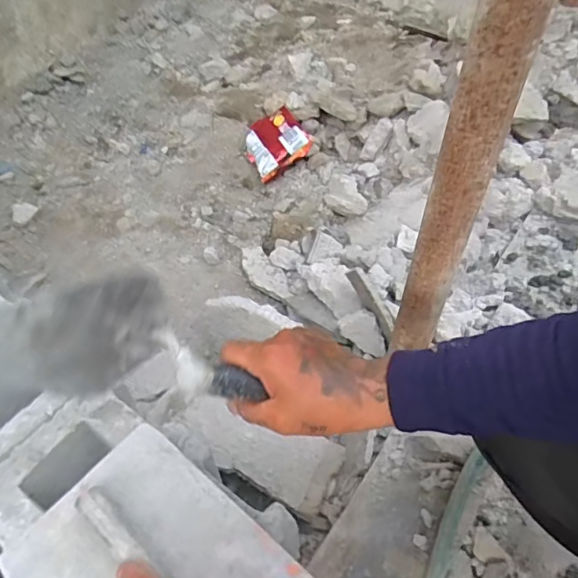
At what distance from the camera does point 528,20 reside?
327 millimetres

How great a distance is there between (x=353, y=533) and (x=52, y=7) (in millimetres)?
1169

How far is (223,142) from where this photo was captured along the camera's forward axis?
103.1 cm

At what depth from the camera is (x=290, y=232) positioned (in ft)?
2.904

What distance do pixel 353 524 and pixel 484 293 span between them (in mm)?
345

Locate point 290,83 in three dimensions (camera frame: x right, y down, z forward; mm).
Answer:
(2, -454, 1110)

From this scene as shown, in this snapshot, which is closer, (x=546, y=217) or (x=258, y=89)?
(x=546, y=217)

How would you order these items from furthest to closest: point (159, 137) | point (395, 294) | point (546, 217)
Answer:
point (159, 137)
point (546, 217)
point (395, 294)

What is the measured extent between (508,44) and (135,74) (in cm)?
103.8

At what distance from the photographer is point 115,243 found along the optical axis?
0.877 m

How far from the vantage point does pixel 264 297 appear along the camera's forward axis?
812 millimetres

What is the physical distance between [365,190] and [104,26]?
77.0cm

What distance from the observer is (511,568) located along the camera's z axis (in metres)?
0.606

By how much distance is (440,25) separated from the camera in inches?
54.60

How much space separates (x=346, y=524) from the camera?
0.544 meters

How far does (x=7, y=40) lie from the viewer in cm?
103.8

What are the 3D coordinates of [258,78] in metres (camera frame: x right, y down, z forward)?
(-0.070, -0.482, 1.152)

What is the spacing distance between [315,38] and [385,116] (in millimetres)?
399

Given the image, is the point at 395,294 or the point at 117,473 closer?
the point at 117,473

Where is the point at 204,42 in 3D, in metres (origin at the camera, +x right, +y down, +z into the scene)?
(-0.212, -0.618, 1.255)

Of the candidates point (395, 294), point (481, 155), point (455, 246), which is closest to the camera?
point (481, 155)

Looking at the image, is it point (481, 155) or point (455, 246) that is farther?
point (455, 246)

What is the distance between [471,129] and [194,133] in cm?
76.7
